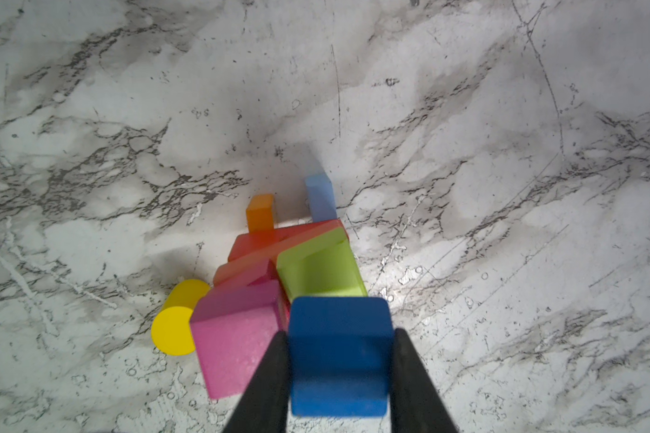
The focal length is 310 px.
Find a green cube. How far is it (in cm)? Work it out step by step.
Location: (322, 273)
Edges: (277, 272), (358, 267)
Span in pixels = sqrt((358 - 277)^2 + (272 - 267)^2) = 81 px
Physical span ≈ 3.2 cm
Depth = focal length * physical span / span in pixels = 310 * 3.2 / 81 = 12.2 cm
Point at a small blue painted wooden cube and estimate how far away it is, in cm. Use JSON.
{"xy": [340, 329], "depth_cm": 8.8}
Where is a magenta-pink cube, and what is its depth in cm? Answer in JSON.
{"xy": [238, 317], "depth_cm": 10.6}
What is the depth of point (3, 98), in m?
0.176
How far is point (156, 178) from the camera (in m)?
0.194
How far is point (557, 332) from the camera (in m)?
0.256
